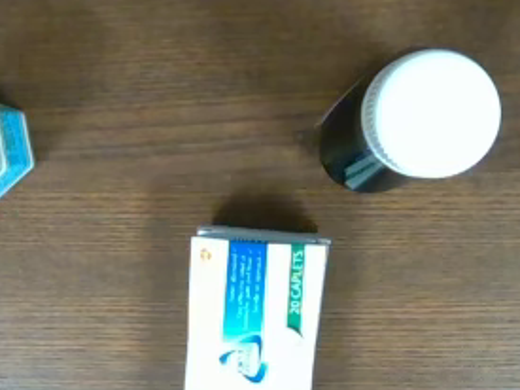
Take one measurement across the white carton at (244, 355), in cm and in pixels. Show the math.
Actual size ≈ 4.5 cm
Edges: (189, 352), (313, 360)
Size in the image = √((313 − 189)² + (360 − 352)²) = 124 px
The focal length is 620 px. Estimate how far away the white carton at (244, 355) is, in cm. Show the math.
Distance = focal length × actual size / size in the image = 620 × 4.5 / 124 = 22.5 cm
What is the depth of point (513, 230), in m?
0.249
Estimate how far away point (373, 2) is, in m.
0.252
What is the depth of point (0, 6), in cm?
25.9
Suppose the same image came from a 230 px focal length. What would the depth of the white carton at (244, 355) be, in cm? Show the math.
Distance = focal length × actual size / size in the image = 230 × 4.5 / 124 = 8.3 cm
